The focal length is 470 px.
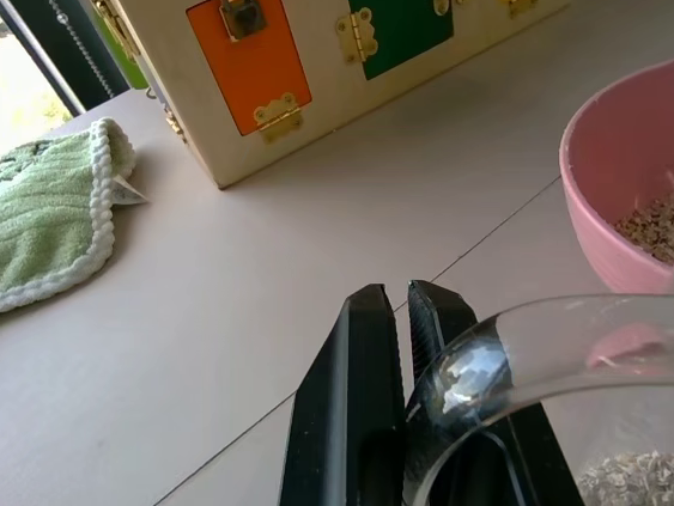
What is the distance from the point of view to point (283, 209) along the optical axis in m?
0.270

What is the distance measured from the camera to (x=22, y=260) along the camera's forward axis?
0.885ft

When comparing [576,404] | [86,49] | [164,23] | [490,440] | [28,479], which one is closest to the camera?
[490,440]

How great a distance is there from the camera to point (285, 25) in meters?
0.258

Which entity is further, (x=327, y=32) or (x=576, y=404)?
(x=327, y=32)

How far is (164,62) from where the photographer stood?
0.241 meters

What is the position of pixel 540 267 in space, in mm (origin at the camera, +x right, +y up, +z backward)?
(85, -6, -194)

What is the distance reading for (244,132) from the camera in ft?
0.930

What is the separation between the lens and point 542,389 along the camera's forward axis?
0.059 m

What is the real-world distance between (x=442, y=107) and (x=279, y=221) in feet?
0.430

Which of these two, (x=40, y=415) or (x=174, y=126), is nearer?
(x=40, y=415)

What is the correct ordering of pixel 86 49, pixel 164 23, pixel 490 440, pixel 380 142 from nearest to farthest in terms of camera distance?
pixel 490 440, pixel 164 23, pixel 380 142, pixel 86 49

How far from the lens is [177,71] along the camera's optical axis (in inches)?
9.71

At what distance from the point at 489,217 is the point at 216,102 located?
6.31 inches

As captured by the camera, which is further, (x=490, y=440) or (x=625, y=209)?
(x=625, y=209)

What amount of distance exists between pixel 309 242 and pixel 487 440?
0.627 ft

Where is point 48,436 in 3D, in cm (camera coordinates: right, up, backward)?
(-12.2, -7.8, -19.8)

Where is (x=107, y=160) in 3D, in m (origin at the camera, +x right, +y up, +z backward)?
(-0.154, 0.062, -0.318)

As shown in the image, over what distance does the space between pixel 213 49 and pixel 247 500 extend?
0.701 ft

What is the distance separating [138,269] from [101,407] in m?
0.087

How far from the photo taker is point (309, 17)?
262mm

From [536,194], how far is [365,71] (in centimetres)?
13.8

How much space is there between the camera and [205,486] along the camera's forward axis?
166 mm
